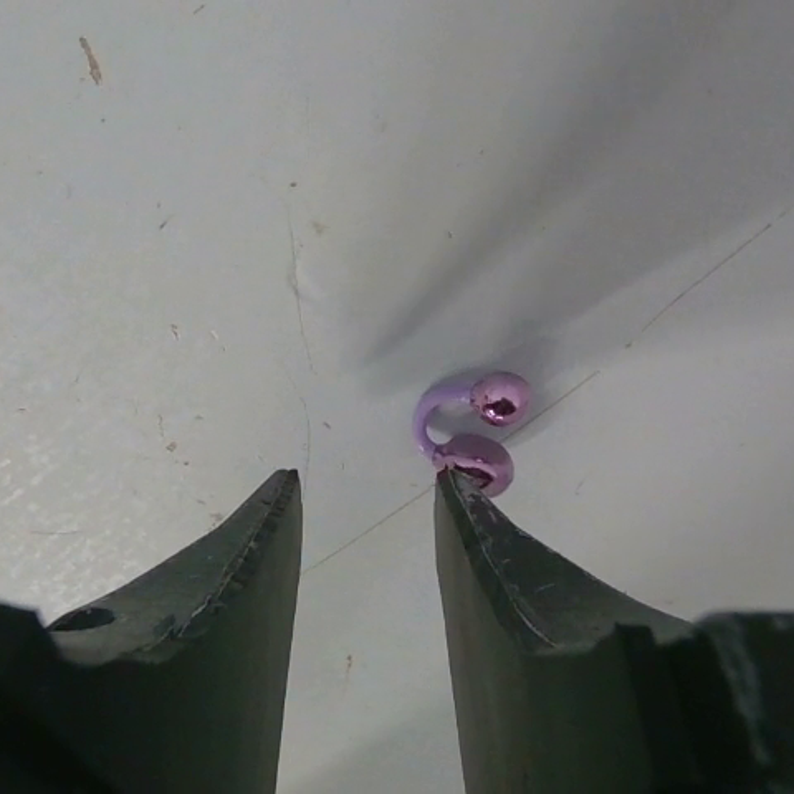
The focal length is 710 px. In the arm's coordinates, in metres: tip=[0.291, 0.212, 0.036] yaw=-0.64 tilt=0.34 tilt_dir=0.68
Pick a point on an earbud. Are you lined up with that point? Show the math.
Earbud: at (497, 396)
Spot straight below the gripper: (358, 419)
Error right in the picture ≈ 0.032 m
Error up in the picture ≈ 0.007 m
Picture right, in the arm's axes = (cos(yaw), sin(yaw)) = (cos(-0.64), sin(-0.64)) = (0.802, -0.597)
Picture up, in the arm's axes = (-sin(yaw), cos(yaw)) = (0.597, 0.802)
Move = error right × picture right + error up × picture up = 0.032 × (0.802, -0.597) + 0.007 × (0.597, 0.802) = (0.030, -0.013) m
Target = tip + move = (0.291, 0.212) + (0.030, -0.013) = (0.321, 0.199) m
Length of the move = √(0.030² + (-0.013)²) = 0.033 m
Lined up (within 0.02 m)? 0.033 ≥ 0.02, so no
